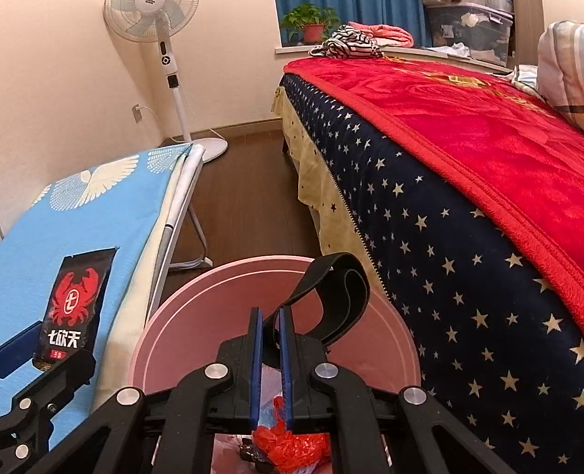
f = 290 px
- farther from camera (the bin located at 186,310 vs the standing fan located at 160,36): the standing fan
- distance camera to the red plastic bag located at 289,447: 0.262 metres
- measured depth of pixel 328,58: 0.819 metres
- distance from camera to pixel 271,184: 1.184 metres
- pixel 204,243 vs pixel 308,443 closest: pixel 308,443
